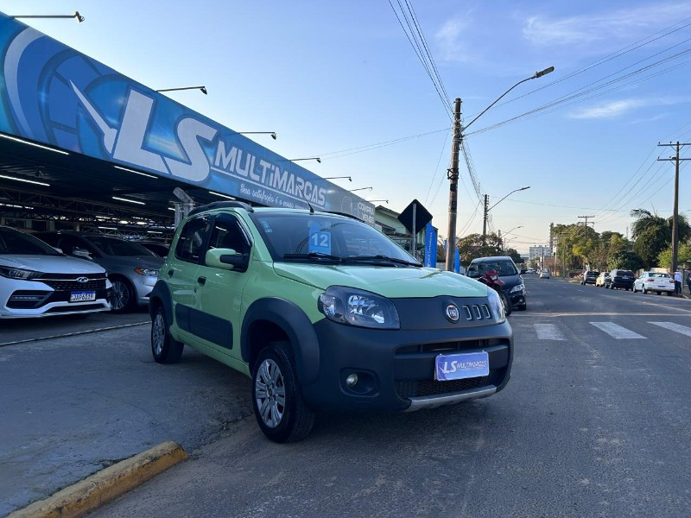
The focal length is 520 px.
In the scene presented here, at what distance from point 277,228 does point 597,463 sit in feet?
10.1

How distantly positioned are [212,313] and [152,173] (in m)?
6.84

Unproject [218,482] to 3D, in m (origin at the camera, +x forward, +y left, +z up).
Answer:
(3.29, 0.80, -1.41)

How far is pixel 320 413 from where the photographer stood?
391 cm

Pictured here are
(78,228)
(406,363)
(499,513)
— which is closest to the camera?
(499,513)

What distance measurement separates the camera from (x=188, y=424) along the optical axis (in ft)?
13.9

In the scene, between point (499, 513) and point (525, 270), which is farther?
point (525, 270)

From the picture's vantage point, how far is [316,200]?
1895 centimetres

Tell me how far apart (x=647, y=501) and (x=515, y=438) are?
1121 mm

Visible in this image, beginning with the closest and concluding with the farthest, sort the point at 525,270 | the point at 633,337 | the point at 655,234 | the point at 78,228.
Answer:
the point at 633,337 < the point at 525,270 < the point at 78,228 < the point at 655,234

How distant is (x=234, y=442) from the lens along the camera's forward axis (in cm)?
399

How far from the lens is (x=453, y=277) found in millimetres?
4352

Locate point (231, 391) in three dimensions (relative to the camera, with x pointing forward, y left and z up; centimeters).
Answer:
(509, 112, -130)

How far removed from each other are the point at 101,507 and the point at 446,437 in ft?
7.91

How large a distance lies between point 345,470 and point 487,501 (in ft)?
2.99

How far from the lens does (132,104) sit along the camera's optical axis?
977 centimetres

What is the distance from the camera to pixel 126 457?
342 cm

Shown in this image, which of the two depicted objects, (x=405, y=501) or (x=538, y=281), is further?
(x=538, y=281)

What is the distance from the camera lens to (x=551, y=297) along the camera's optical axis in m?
23.0

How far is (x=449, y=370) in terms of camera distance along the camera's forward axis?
3.56m

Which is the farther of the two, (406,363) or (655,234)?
(655,234)

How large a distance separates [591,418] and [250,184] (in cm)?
1131

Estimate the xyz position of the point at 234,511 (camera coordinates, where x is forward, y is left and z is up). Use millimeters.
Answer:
(2889, 618, -1407)
